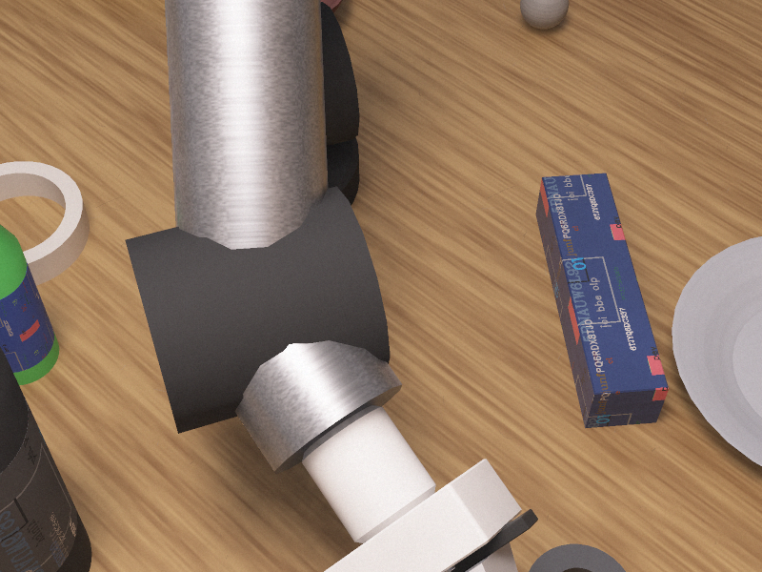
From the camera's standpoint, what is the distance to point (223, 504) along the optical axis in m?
0.68

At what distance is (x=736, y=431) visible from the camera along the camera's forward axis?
0.69m

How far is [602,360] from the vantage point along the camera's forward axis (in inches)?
27.17

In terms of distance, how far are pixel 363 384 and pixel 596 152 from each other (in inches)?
16.44

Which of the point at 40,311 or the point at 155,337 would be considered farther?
the point at 40,311

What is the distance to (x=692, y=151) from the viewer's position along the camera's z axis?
0.86m

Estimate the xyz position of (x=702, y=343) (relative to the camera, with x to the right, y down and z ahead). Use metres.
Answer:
(0.207, 0.037, 0.731)

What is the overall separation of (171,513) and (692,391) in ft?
1.06

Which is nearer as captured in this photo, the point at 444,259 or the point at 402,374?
the point at 402,374

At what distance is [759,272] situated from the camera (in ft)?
2.51

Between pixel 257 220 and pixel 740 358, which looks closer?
pixel 257 220

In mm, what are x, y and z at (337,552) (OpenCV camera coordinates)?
(-25, 154, 657)

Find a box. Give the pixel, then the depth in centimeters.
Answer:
(599, 303), 71.7 centimeters

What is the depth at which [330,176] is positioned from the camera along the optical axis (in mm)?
791

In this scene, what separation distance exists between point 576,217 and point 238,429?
26.4cm

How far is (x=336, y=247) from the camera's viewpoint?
1.657ft

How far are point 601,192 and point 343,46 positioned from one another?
20.2 centimetres

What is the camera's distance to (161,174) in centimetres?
84.0
